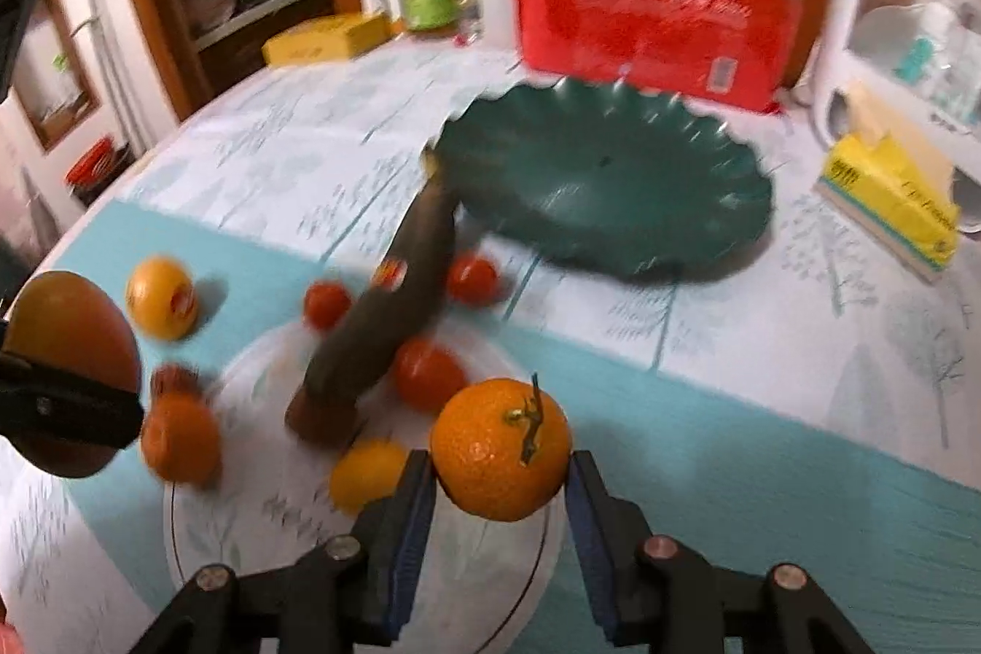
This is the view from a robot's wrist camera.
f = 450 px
Is the small orange seen at column 499, row 442 too wide to grasp if the fingers open to 6 centimeters? Return a boolean. False
Which way does the plate seen at column 608, row 178 need to move relative to the camera to reach the yellow tissue box seen at column 334, row 37, farther or closer? Farther
When the small orange seen at column 499, row 442 is moved to the plate seen at column 608, row 178, is the motion up or down in the image? Up
Tell me whether the plate seen at column 608, row 178 has to head closer to the camera or farther from the camera to reach the small orange seen at column 499, row 442. Closer
